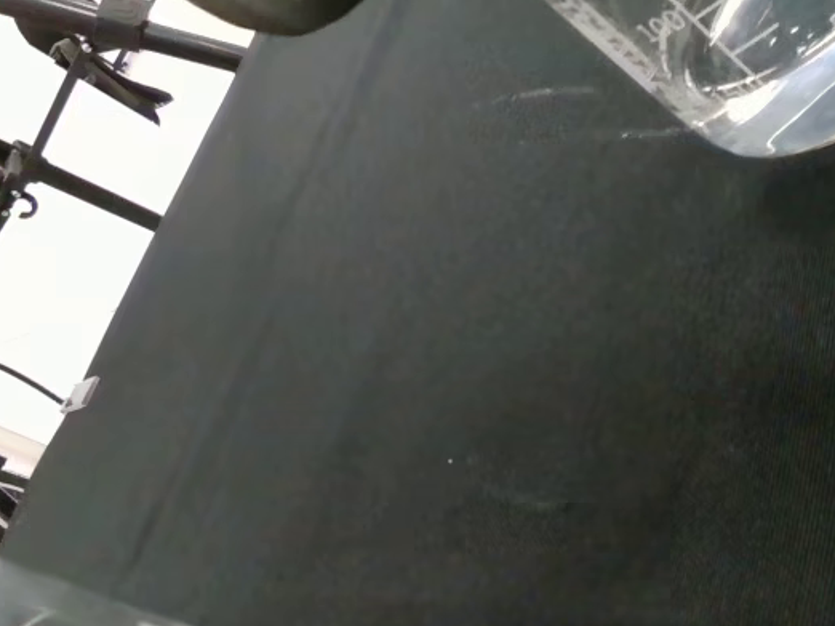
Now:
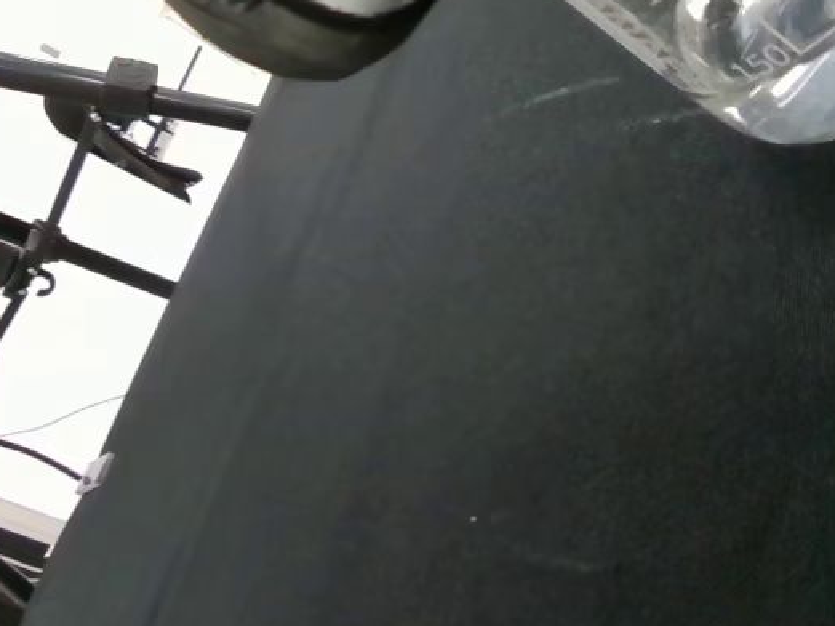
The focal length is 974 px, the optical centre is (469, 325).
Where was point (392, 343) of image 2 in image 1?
[382, 303]
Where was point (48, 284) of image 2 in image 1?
[31, 207]
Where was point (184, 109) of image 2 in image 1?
[174, 46]
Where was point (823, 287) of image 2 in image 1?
[741, 298]
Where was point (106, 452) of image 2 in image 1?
[91, 376]
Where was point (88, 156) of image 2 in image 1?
[77, 83]
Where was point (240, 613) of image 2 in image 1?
[236, 530]
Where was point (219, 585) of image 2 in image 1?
[215, 504]
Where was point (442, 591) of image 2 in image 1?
[421, 518]
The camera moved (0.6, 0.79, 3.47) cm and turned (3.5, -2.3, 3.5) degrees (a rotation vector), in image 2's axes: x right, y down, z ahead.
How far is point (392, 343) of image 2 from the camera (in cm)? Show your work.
Same point in image 1: (382, 303)
Lens distortion: small
With the camera's turn undone = (382, 303) rotated by (-3.5, 2.3, -3.5) degrees = (422, 367)
Disparity in x = 422 - 392 = 30 px
Pixels from centre = 422 - 469 = -47 px
Depth = (focal length * move right - pixels from centre * move ahead) / disparity = (974 * 0.6 - (-47) * 3.47) / 30 = (584.4 - (-163.09)) / 30 = 747.49 / 30 = 24.9 cm
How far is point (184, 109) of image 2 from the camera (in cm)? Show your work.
Same point in image 1: (174, 46)
Lens distortion: small
With the camera's turn undone = (174, 46) rotated by (-3.5, 2.3, -3.5) degrees = (206, 129)
Disparity in x = 206 - 184 = 22 px
Pixels from centre = 206 - 469 = -263 px
Depth = (focal length * move right - pixels from centre * move ahead) / disparity = (974 * 0.6 - (-263) * 3.47) / 22 = (584.4 - (-912.61)) / 22 = 1497.01 / 22 = 68.0 cm
